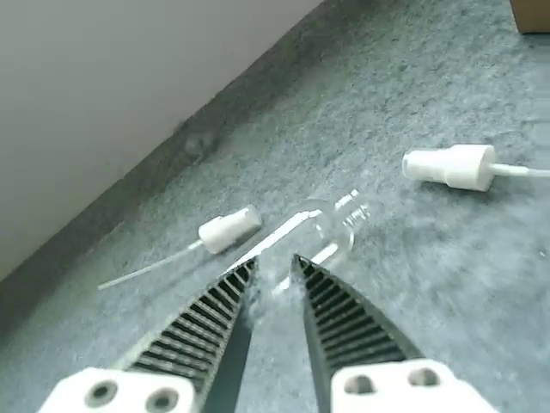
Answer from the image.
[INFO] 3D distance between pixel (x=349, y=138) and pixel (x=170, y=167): 20.9cm
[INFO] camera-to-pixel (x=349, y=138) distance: 27.5cm
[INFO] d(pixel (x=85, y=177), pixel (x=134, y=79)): 13.3cm
